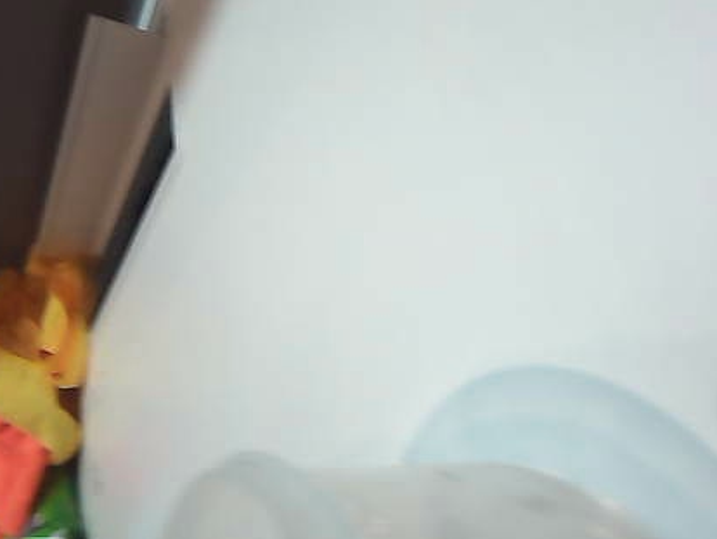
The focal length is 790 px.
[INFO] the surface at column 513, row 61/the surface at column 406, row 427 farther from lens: surface at column 406, row 427
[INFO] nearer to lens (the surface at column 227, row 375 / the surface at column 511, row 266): surface at column 511, row 266
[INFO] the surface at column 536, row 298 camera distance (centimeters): 19.7
